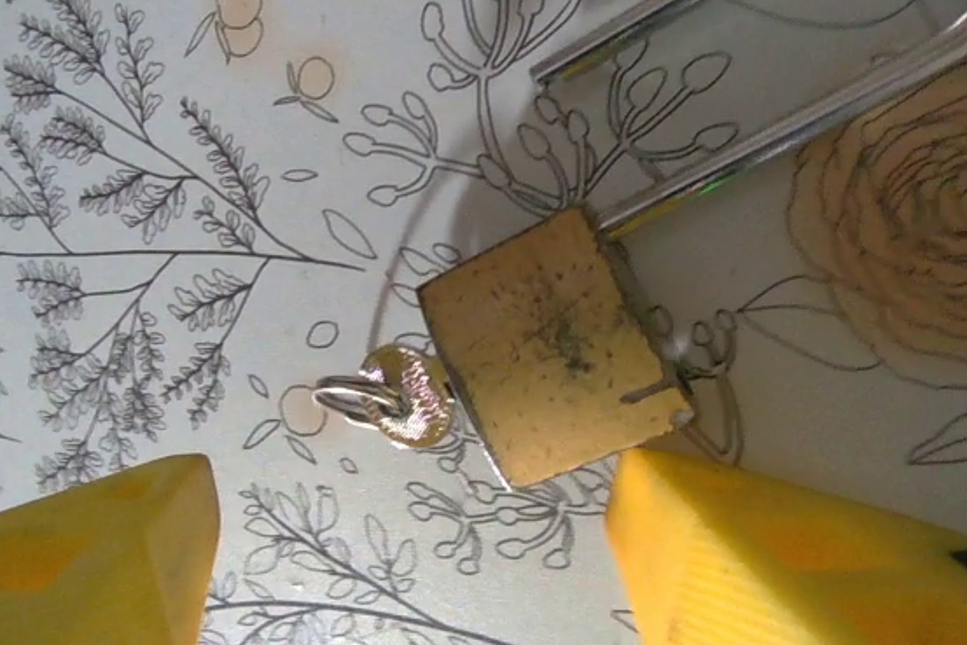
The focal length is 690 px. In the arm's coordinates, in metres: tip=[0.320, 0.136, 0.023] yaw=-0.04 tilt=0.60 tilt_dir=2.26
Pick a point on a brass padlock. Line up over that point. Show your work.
Brass padlock: at (556, 343)
Going straight down, the gripper lands at: (451, 460)
Gap right in the picture ≈ 0.019 m
Gap up in the picture ≈ 0.021 m
Picture right, in the arm's axes = (cos(yaw), sin(yaw)) = (cos(-0.04), sin(-0.04)) = (0.999, -0.040)
Picture up, in the arm's axes = (-sin(yaw), cos(yaw)) = (0.040, 0.999)
Move = gap right * picture right + gap up * picture up = 0.019 * (0.999, -0.040) + 0.021 * (0.040, 0.999) = (0.020, 0.020) m
Goal = tip + move = (0.320, 0.136) + (0.020, 0.020) = (0.340, 0.156) m
Distance to move = sqrt(0.020^2 + 0.020^2) = 0.028 m
Lined up before the move (within 0.02 m)? 0.028 >= 0.02, so no
